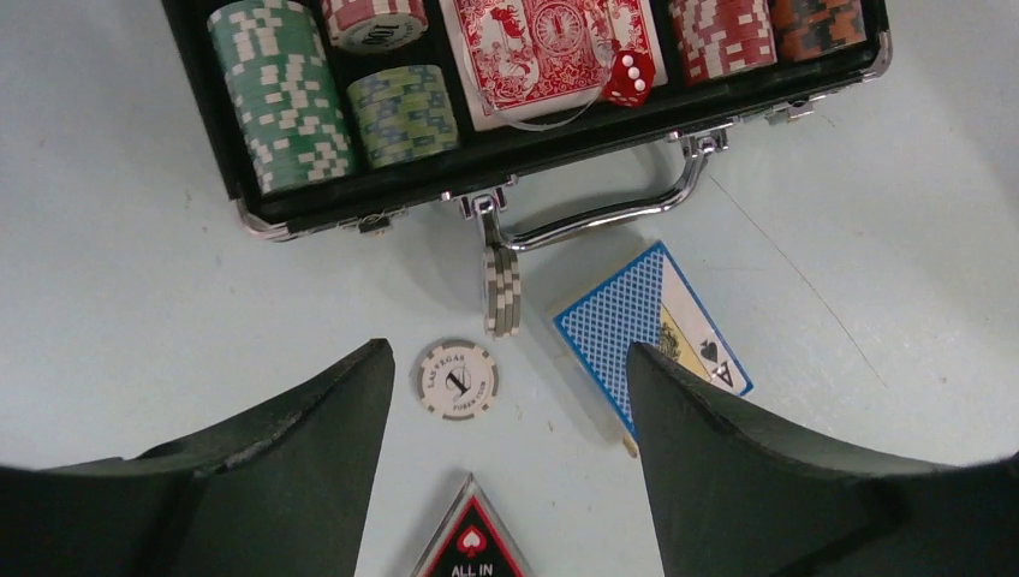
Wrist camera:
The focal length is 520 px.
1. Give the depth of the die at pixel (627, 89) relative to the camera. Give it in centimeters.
Around 21 centimeters.
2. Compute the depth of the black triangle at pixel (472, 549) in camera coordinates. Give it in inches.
I'd say 10 inches.
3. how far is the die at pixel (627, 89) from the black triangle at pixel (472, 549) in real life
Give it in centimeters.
Estimated: 23 centimeters.
